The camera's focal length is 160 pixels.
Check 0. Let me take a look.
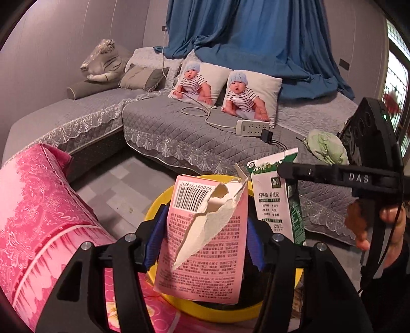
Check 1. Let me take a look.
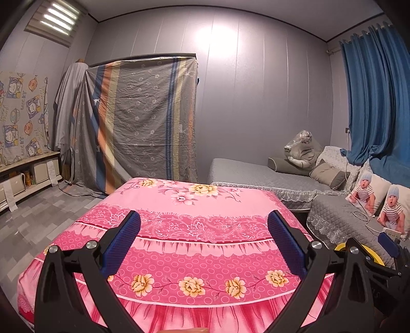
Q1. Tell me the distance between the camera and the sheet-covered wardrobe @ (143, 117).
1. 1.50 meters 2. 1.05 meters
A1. 1

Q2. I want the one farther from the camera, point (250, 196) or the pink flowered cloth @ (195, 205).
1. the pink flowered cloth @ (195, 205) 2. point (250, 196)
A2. 2

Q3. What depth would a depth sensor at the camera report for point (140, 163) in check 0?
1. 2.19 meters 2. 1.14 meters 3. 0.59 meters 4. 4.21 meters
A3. 2

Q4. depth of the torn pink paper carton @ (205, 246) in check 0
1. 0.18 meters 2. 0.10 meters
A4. 2

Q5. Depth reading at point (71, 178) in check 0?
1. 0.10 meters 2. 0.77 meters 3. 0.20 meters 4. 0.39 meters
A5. 2

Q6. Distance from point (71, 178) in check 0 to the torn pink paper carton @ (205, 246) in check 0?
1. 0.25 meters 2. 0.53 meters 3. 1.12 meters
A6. 3

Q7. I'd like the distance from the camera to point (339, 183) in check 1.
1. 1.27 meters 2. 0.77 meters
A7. 1

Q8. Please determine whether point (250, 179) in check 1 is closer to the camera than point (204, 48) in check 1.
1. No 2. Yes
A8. 2

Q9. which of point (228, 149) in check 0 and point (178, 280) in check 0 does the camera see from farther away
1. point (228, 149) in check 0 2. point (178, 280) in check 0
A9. 1

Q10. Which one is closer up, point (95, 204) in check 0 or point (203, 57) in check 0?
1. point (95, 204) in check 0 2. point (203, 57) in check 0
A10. 1

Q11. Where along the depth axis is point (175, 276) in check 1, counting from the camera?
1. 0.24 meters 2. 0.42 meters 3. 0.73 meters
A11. 1

